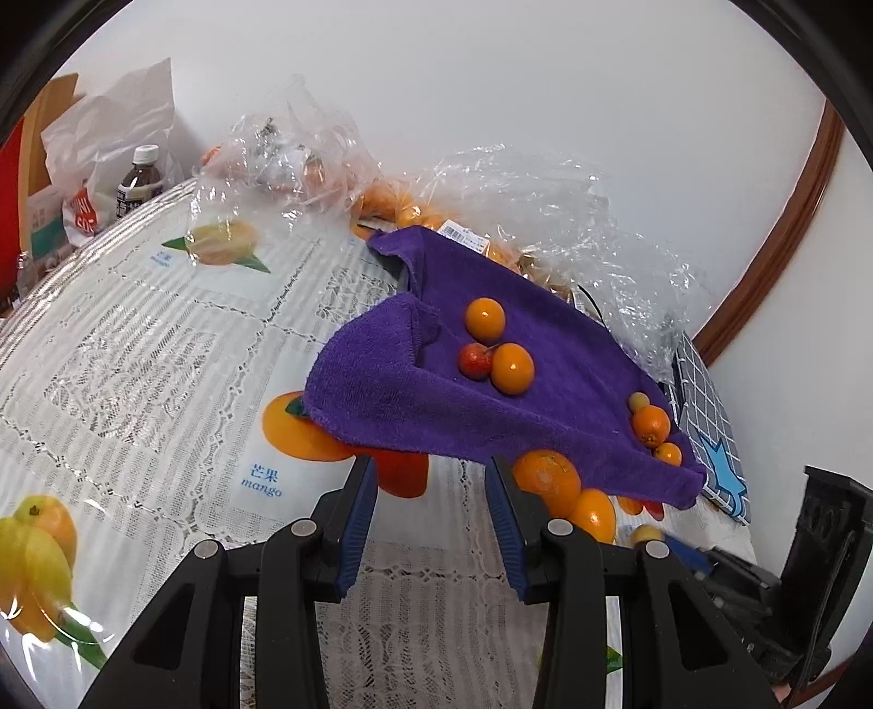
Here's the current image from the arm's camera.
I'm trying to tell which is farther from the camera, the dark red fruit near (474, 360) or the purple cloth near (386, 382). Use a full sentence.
From the camera's viewpoint, the farther of the dark red fruit near (474, 360) and the purple cloth near (386, 382) is the dark red fruit.
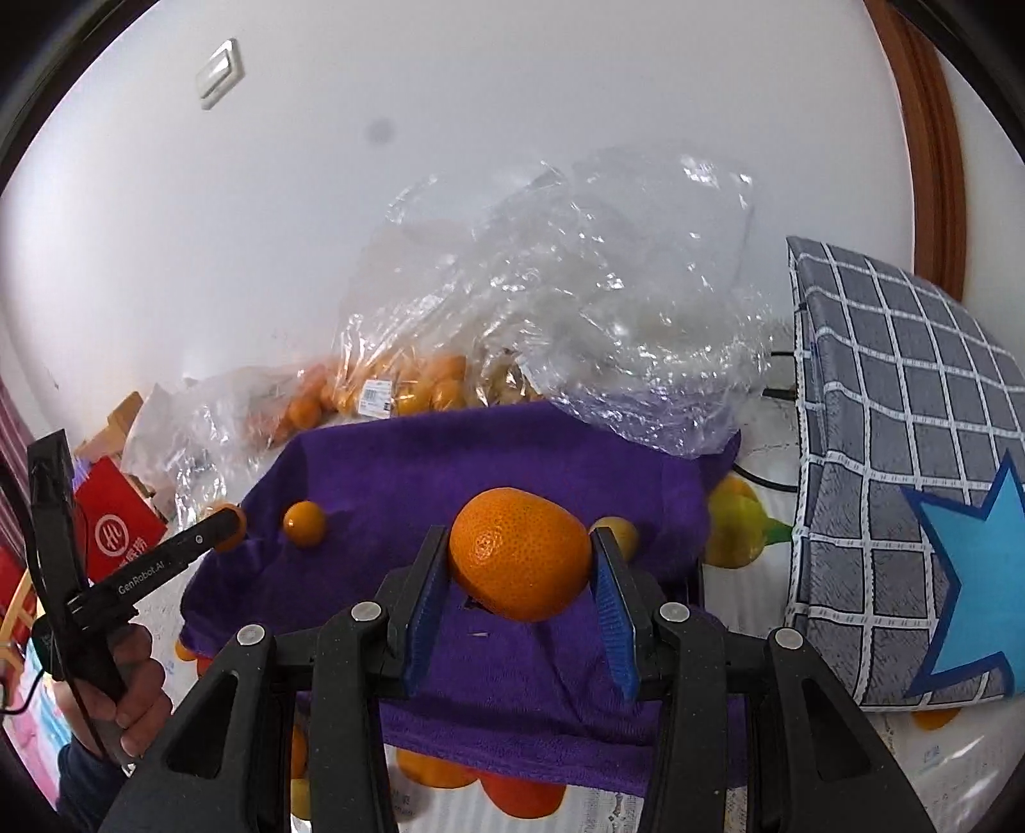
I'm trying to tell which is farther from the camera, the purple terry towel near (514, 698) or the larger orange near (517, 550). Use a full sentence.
From the camera's viewpoint, the farther of the purple terry towel near (514, 698) and the larger orange near (517, 550) is the purple terry towel.
